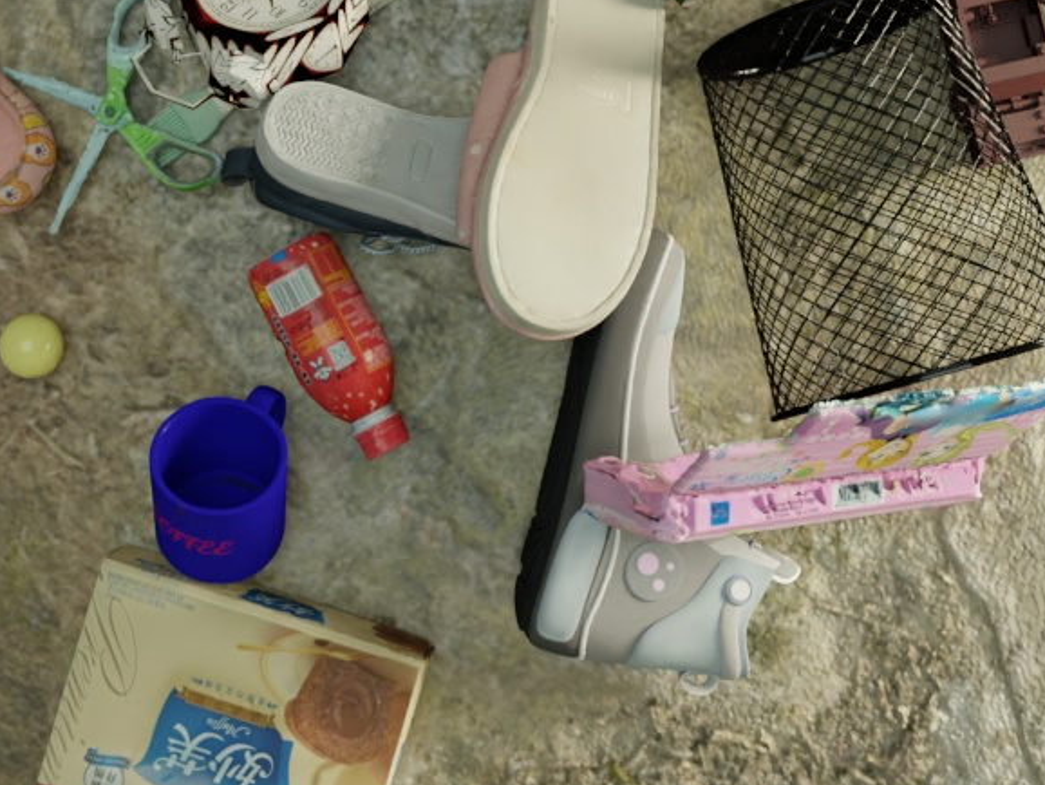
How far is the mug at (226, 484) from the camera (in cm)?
99.6
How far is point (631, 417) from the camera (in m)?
0.934
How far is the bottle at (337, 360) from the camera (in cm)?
101.1
